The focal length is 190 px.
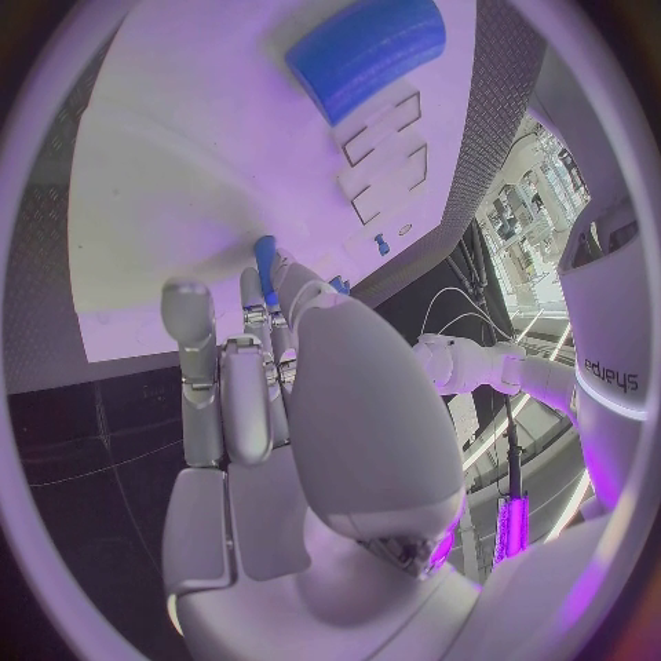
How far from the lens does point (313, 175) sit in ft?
0.363

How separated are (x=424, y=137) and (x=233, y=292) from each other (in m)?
0.201

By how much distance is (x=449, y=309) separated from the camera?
2.276 ft

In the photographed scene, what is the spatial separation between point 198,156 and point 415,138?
0.130 metres

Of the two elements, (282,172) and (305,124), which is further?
(282,172)

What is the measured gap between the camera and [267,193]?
10.6 cm

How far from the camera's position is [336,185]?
12.7cm

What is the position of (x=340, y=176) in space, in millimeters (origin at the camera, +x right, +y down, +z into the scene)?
(13, -91, 120)

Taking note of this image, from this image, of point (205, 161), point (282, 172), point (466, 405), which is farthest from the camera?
point (466, 405)

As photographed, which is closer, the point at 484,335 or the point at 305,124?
the point at 305,124

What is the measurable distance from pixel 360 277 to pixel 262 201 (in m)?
0.256

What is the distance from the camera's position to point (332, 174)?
0.117m

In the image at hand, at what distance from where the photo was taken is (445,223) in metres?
0.308

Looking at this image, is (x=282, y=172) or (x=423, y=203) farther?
(x=423, y=203)

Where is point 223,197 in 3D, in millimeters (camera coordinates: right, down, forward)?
(-60, -64, 92)

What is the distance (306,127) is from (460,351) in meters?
0.439

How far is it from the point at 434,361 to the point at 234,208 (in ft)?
1.249

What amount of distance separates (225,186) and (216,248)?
0.045 m

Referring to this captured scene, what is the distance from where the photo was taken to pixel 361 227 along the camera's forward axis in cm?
19.3

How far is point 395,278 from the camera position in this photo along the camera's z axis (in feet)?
1.672

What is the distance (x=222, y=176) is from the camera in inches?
3.17

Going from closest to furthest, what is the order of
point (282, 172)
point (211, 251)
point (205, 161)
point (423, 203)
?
point (205, 161), point (282, 172), point (211, 251), point (423, 203)

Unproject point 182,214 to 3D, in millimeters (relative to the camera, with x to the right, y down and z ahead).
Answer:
(-83, -55, 83)
